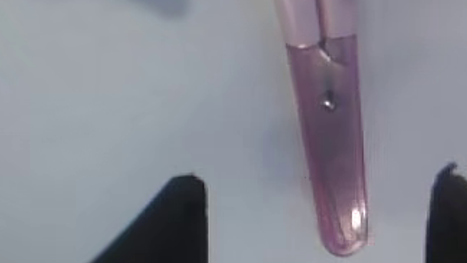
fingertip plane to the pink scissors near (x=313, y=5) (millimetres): 68
